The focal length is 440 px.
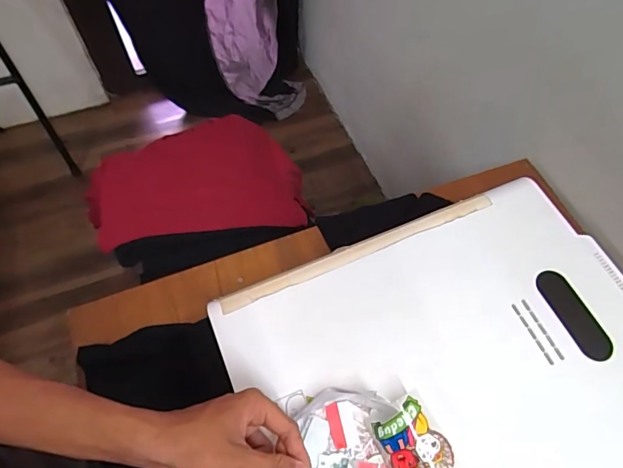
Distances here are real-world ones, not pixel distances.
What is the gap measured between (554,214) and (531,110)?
1048 millimetres

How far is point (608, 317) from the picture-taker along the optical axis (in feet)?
1.846

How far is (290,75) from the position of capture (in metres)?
2.138

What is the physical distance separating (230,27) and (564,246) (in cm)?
172.4

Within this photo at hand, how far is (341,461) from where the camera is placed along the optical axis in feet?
1.540

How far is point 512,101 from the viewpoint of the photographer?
1524 millimetres

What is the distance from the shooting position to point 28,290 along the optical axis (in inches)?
61.47

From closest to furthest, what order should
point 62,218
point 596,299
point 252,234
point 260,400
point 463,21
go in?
point 260,400 < point 596,299 < point 252,234 < point 463,21 < point 62,218

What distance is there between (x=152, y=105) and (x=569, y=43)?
1625 mm

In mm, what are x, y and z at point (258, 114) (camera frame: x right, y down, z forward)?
(-241, -543, 2027)

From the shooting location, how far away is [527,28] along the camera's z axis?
4.363ft

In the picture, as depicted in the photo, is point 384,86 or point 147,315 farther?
point 384,86

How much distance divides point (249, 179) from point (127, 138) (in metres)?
1.058

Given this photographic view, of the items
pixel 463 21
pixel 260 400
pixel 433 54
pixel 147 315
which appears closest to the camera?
pixel 260 400

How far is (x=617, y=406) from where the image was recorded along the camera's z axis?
0.513m

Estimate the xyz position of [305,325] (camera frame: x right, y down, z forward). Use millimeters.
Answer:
(-7, 116, 565)

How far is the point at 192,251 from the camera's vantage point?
1012mm

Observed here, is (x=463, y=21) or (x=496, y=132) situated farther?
(x=496, y=132)

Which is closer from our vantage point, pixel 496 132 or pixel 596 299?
pixel 596 299

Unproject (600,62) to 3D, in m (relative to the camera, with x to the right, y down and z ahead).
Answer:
(0.874, -0.520, 1.347)

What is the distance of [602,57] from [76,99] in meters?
1.961

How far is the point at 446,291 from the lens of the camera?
22.98 inches

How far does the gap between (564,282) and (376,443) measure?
1.077ft
